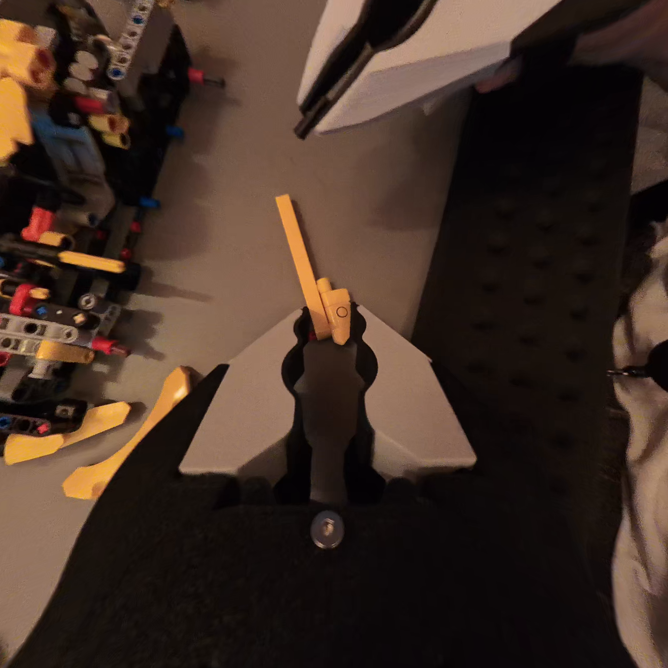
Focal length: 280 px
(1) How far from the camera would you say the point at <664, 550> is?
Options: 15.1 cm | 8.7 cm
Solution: 15.1 cm
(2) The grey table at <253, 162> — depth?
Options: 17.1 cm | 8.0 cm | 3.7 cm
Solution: 17.1 cm
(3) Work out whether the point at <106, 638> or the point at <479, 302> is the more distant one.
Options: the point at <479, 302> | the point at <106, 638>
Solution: the point at <479, 302>
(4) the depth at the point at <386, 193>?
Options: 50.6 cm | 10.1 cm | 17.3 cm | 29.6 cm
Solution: 17.3 cm
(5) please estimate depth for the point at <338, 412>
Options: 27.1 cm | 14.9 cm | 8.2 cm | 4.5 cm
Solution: 14.9 cm
